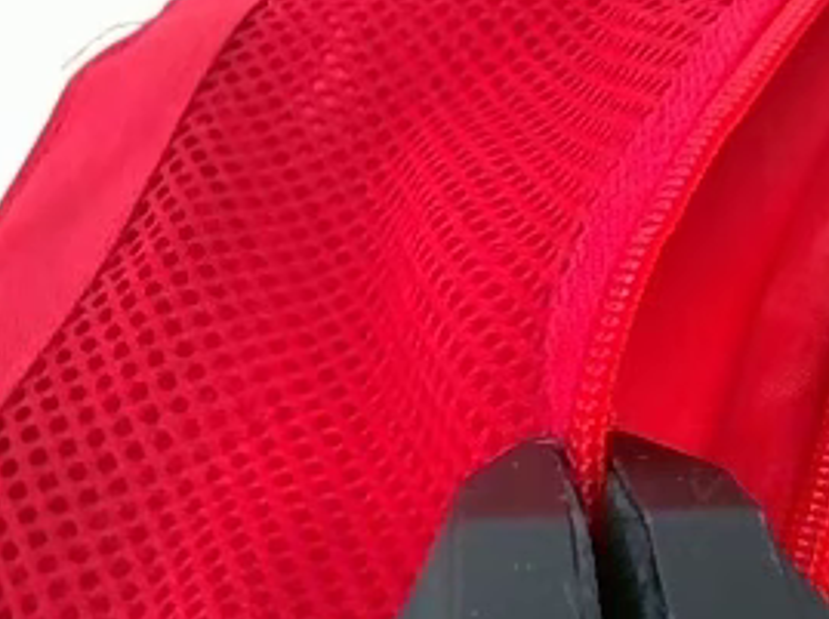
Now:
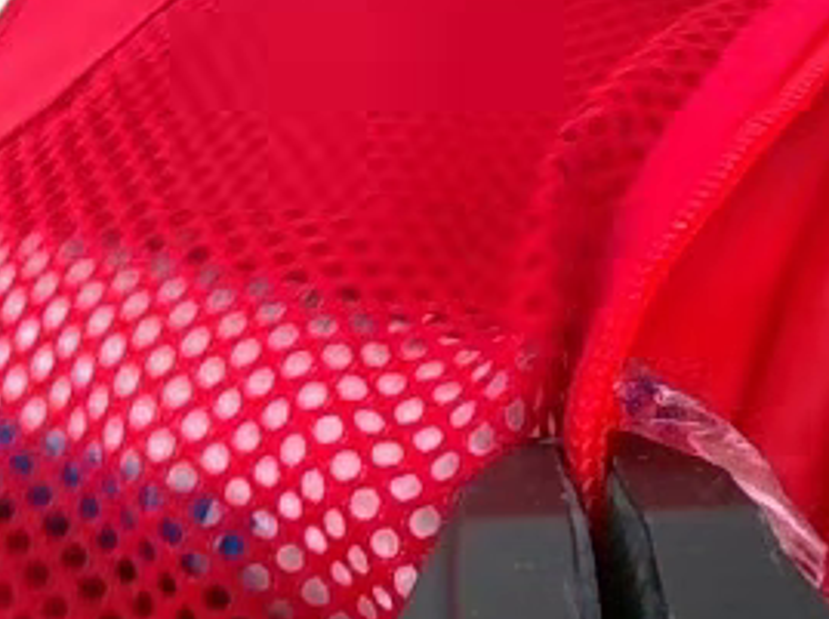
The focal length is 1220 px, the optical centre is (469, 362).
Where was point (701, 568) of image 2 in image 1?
on the gripper
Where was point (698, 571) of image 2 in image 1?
on the gripper
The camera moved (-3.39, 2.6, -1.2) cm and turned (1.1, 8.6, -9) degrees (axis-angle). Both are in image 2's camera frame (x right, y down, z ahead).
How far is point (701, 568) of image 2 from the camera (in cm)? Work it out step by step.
Match in image 1: it moves with the camera, so can't triangulate
Depth by eye: about 7.0 cm
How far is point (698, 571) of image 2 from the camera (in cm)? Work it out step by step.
Match in image 1: it moves with the camera, so can't triangulate
Depth by eye: about 7.0 cm
